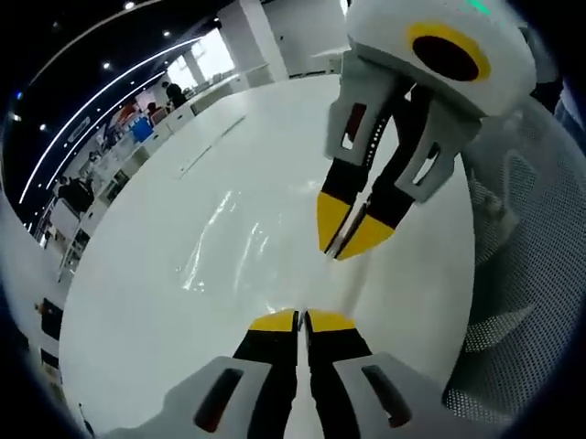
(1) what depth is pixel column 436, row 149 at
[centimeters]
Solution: 7.8 centimeters.
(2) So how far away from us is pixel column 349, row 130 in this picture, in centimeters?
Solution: 9.6 centimeters.
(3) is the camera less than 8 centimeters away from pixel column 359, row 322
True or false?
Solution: False.
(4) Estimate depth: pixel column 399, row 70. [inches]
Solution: 2.5 inches.
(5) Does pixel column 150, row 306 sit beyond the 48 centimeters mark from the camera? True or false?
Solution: False.
